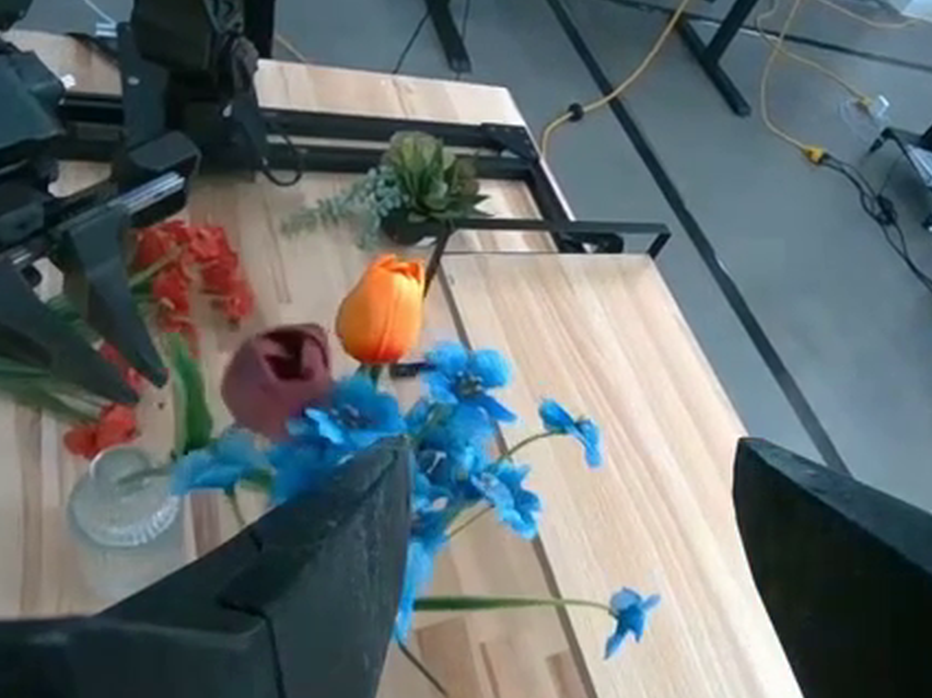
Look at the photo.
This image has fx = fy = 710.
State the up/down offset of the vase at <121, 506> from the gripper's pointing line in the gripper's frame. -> Down by 16.3 cm.
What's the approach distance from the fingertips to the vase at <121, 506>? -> 22.8 cm.
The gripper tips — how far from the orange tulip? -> 17.1 cm.
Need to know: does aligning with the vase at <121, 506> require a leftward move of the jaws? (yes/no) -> Yes.
